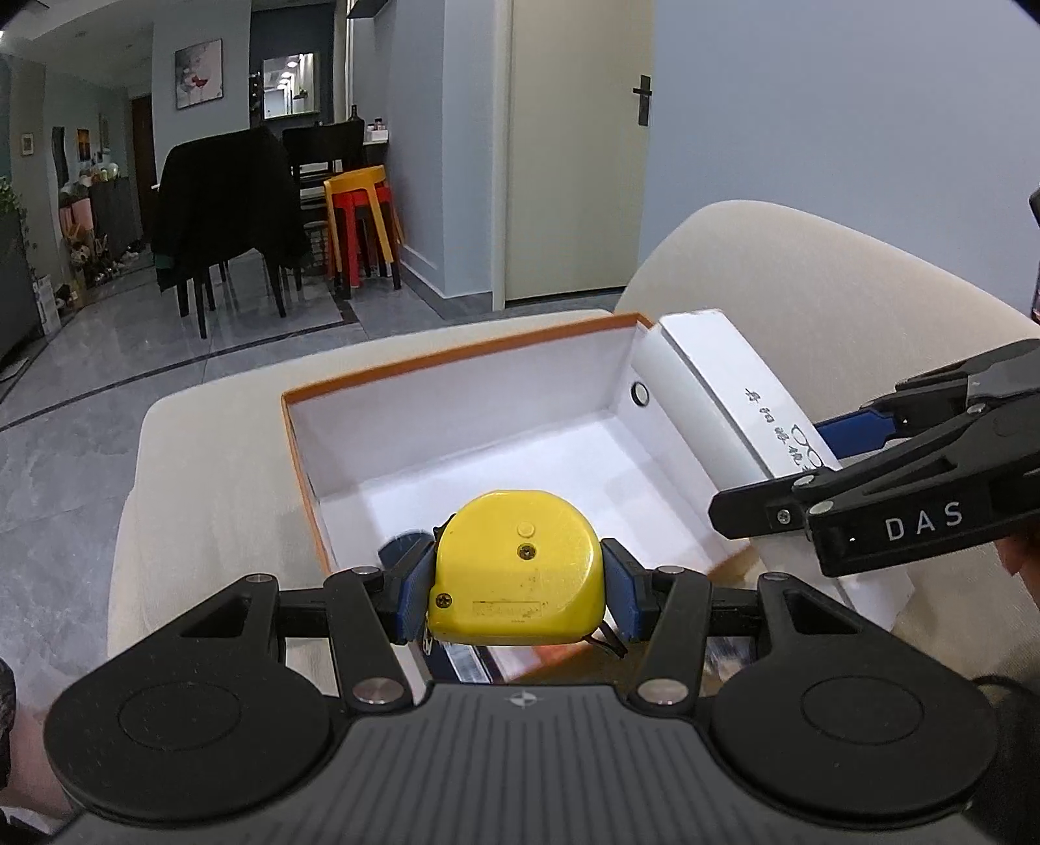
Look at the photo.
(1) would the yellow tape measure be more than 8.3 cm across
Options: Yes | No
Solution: No
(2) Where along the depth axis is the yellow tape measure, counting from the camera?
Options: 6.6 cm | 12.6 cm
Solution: 12.6 cm
